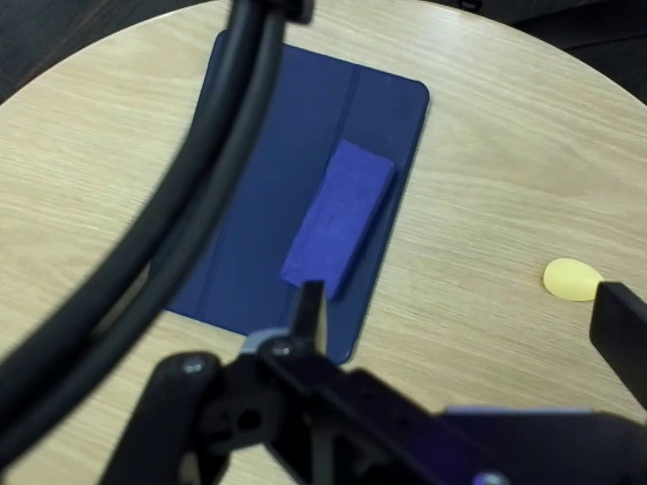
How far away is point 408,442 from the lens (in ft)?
0.256

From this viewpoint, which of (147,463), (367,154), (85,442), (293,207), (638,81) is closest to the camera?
(147,463)

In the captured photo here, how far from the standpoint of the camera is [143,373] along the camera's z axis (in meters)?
0.469

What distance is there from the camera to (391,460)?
0.252ft

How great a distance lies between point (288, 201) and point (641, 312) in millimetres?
336

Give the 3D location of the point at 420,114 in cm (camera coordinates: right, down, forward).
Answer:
(8.3, -11.0, 42.0)

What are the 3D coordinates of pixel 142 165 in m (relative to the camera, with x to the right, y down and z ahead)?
(-0.163, -0.070, 0.466)

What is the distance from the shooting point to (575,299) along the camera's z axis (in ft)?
1.330

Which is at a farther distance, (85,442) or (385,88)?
(85,442)

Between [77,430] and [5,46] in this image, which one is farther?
[5,46]

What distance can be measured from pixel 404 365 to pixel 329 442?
1.146 feet

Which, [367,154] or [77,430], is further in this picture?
[77,430]

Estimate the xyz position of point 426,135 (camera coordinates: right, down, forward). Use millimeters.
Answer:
(91, -94, 426)

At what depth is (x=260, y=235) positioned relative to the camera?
44.2 cm

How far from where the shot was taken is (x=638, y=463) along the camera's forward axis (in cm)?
7.0

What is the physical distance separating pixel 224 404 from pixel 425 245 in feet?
1.108

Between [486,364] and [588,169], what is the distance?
189 mm

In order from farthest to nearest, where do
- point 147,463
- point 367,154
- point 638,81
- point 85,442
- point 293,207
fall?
point 638,81, point 85,442, point 293,207, point 367,154, point 147,463

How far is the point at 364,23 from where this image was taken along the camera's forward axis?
1.418 ft

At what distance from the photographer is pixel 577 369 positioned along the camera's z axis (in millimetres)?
409

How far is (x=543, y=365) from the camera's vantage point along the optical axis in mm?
413

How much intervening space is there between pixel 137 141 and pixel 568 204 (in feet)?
1.268

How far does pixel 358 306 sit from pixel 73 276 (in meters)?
0.266
